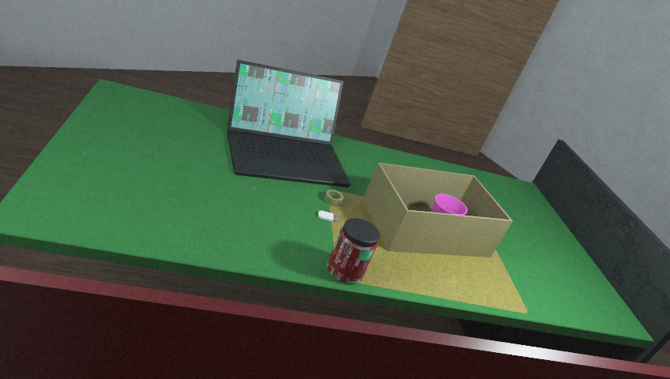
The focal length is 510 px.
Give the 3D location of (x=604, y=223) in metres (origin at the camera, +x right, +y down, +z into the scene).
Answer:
(0.768, 0.096, 1.440)

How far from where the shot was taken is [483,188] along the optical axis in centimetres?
134.6

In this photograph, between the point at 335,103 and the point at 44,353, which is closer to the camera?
the point at 44,353

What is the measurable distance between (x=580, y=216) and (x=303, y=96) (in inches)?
35.83

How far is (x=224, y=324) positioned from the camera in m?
0.597

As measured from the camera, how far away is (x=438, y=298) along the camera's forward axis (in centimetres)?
109.7

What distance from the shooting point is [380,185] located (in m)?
1.254

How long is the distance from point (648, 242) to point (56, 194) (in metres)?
1.384

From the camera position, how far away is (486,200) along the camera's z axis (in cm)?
133.0

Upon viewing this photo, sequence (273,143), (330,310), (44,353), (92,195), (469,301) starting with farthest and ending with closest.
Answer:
(330,310), (273,143), (469,301), (92,195), (44,353)

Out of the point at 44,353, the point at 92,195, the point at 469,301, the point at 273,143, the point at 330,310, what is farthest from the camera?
the point at 330,310

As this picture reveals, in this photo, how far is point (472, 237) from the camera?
4.050 ft

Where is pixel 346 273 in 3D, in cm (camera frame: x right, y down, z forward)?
(2.3, 17.1, 102.6)

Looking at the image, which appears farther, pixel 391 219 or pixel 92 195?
pixel 391 219

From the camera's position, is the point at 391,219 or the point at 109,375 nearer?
the point at 109,375

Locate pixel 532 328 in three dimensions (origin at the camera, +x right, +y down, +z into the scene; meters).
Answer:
(0.448, 0.317, 1.149)

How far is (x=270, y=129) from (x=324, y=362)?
0.907 m

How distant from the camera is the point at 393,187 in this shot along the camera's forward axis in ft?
3.918

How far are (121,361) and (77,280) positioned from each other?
0.125 metres

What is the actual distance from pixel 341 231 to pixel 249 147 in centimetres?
46.6

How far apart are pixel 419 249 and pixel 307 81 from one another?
58.7 centimetres

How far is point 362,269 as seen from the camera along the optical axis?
1.029 metres

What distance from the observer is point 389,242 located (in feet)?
3.888
